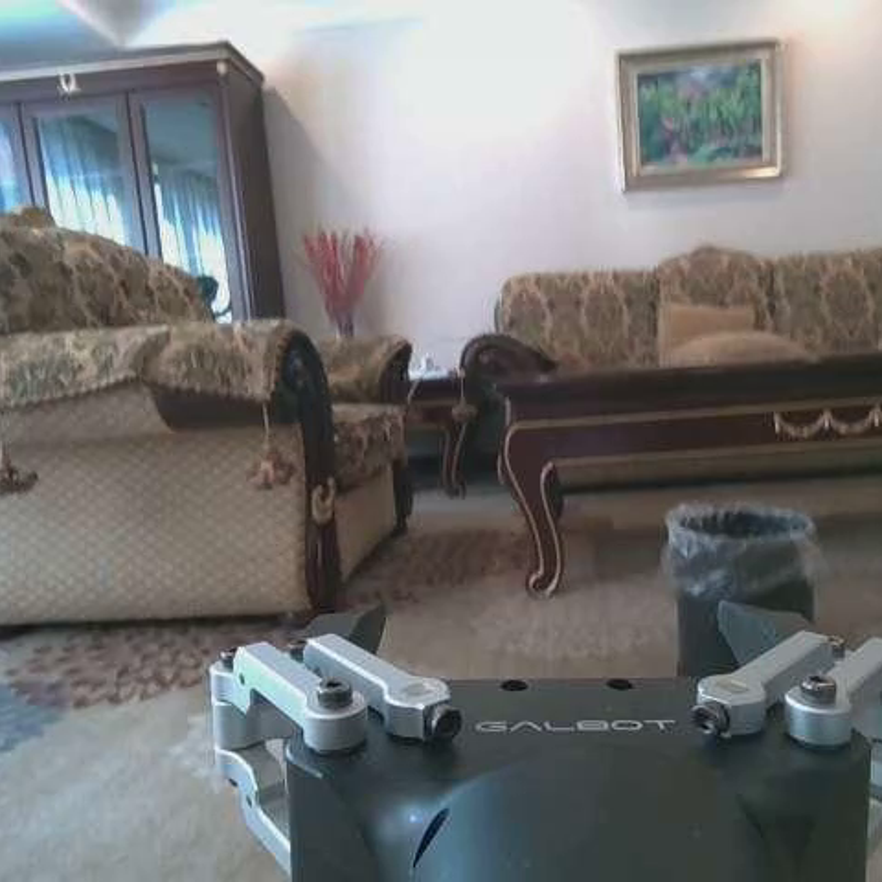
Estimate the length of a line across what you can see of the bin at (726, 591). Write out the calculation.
Actual span ≈ 20.9 cm
Edge pixels: (675, 591), (814, 591)
Apparent span = 814 − 675 = 139 px
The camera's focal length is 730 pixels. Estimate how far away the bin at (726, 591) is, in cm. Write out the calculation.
Distance from the camera = focal length × actual span / apparent span = 730 × 20.9 / 139 = 109.8 cm
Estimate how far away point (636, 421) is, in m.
1.647
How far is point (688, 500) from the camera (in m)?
2.624
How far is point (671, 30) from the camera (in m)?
3.558
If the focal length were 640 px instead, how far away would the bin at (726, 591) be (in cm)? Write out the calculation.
Distance from the camera = focal length × actual span / apparent span = 640 × 20.9 / 139 = 96.2 cm
